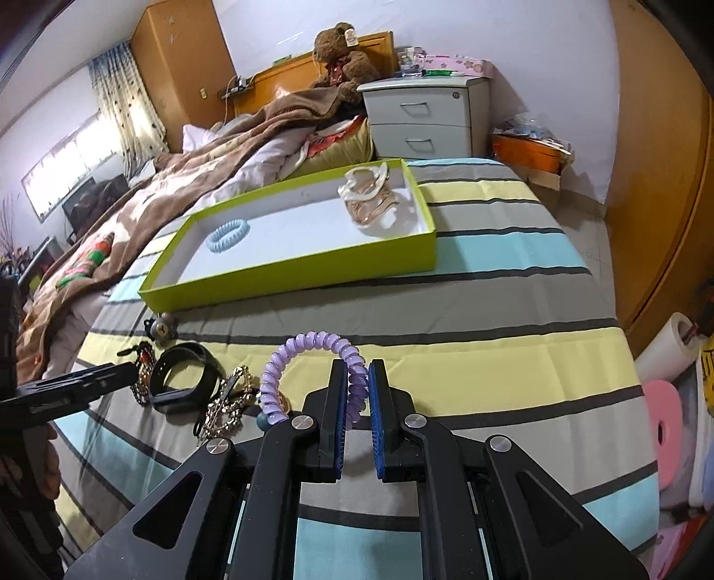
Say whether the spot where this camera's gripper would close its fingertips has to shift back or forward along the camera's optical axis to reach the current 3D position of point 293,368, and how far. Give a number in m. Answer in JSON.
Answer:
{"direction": "forward", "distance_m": 0.034}

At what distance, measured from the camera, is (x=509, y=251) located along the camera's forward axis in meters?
0.19

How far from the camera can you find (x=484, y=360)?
0.14 metres

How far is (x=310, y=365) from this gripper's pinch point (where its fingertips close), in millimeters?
44

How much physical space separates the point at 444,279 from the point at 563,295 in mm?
89

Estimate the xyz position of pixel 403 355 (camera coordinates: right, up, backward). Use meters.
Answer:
(0.028, -0.032, -0.154)

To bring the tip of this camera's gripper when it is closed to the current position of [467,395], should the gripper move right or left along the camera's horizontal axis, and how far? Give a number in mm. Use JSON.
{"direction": "right", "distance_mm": 57}

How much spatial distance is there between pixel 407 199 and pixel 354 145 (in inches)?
31.52

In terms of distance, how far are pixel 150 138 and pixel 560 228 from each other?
3005 millimetres

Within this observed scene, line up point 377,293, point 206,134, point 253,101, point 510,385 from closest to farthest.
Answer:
point 510,385 → point 377,293 → point 206,134 → point 253,101

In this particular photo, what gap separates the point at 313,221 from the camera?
0.27 meters

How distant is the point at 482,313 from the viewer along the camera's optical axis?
6.27 inches

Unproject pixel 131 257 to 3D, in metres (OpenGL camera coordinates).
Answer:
(-0.538, 0.101, -0.492)

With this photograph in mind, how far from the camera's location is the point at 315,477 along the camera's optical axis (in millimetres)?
62

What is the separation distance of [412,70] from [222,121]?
1645mm

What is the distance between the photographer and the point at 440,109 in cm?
70.2

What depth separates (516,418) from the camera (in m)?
0.11

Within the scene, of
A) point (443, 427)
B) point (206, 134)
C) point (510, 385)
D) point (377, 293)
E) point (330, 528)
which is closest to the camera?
point (443, 427)

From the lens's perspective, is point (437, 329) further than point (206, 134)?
No

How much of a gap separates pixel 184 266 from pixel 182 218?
20.9cm

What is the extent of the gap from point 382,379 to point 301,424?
0.04 metres

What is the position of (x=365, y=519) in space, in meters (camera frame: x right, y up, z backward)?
(0.005, -0.102, -0.097)

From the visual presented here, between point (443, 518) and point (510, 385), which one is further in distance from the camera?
point (510, 385)

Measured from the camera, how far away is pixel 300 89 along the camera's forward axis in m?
1.32

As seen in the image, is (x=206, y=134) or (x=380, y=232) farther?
(x=206, y=134)

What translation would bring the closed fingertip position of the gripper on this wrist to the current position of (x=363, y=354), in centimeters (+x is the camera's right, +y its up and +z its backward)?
(0.3, 0.4, -3.1)

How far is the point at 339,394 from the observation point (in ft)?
0.30
